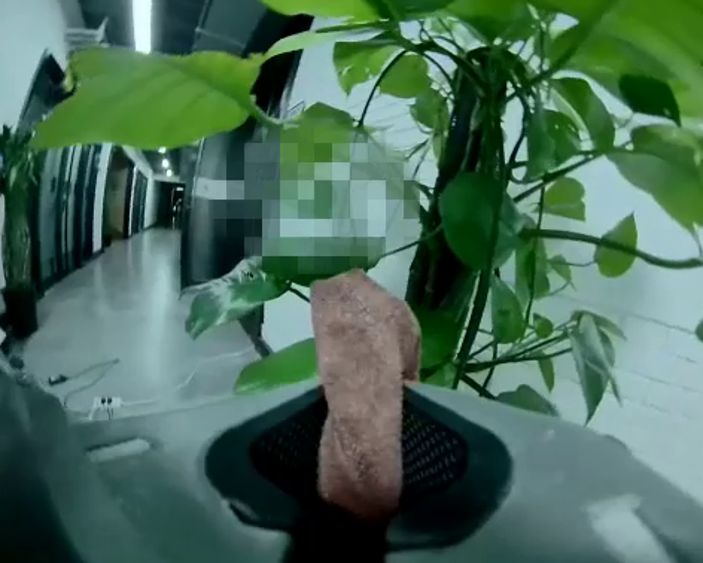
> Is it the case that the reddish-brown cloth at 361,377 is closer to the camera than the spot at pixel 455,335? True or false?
true
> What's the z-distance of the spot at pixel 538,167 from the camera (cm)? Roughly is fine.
~14 centimetres
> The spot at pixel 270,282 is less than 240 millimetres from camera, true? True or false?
false
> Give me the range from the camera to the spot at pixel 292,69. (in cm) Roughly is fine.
~135 centimetres
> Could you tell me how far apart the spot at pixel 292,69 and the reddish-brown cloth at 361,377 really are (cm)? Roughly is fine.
~221 centimetres
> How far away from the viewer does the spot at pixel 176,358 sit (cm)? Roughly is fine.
~149 centimetres
